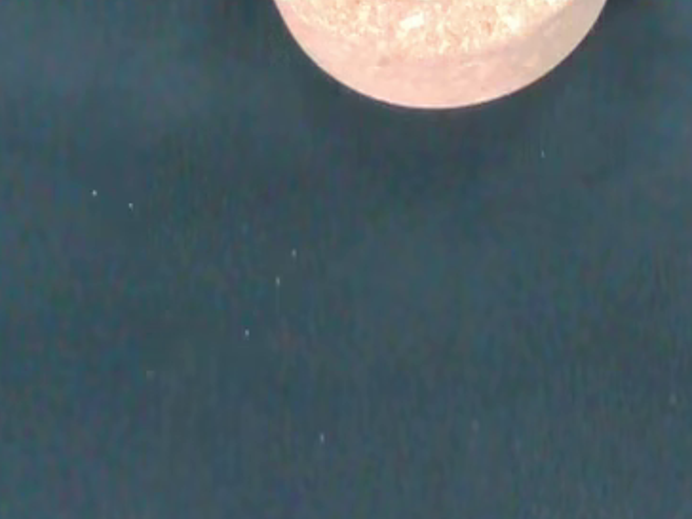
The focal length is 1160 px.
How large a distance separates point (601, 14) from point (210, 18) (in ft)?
0.291

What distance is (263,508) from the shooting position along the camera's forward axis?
0.238m

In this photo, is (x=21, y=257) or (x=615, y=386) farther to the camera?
(x=21, y=257)

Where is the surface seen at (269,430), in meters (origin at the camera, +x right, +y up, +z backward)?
(-0.016, -0.035, -0.242)

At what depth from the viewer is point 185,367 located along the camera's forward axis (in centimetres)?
24.8

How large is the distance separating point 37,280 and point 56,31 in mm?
59

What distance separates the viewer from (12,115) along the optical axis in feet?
0.880

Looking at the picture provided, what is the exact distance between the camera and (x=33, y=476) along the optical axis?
0.247m

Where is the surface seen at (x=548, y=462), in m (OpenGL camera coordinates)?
(0.040, -0.041, -0.232)

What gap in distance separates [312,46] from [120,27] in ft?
0.165

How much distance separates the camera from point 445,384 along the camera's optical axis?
0.239m

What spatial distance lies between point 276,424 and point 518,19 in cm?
9.6

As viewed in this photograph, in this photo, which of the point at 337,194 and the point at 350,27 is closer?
the point at 350,27

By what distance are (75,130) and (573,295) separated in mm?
117

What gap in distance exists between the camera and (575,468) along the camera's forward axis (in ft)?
0.757

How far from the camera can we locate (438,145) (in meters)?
0.251

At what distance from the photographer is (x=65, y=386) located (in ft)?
0.823

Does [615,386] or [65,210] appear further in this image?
[65,210]

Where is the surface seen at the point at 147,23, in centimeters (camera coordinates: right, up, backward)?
(-4.6, 5.5, -26.9)

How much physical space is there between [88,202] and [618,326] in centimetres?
11.8

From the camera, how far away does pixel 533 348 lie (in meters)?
0.238
